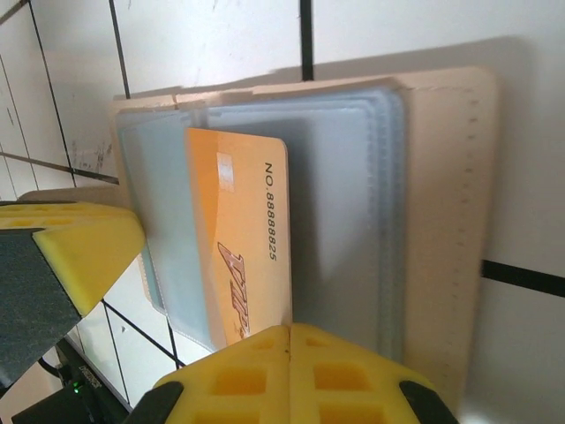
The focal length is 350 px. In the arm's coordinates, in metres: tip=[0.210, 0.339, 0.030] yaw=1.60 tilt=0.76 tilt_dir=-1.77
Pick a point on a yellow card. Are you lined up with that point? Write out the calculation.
Yellow card: pixel (243, 248)
Spot straight below the gripper: (314, 326)
Error right in the image ≈ -0.020 m
Error up in the image ≈ 0.021 m
Image right, in the arm's axes = (cos(yaw), sin(yaw)) = (cos(1.60), sin(1.60)) = (-0.029, 1.000)
Image up, in the arm's axes = (-sin(yaw), cos(yaw)) = (-1.000, -0.029)
Move = error right * image right + error up * image up = -0.020 * (-0.029, 1.000) + 0.021 * (-1.000, -0.029) = (-0.020, -0.021) m
Target = tip + move = (0.210, 0.339) + (-0.020, -0.021) = (0.190, 0.318) m
Length of the move = sqrt((-0.020)^2 + (-0.021)^2) = 0.029 m
Lined up (within 0.02 m)? 0.029 >= 0.02, so no
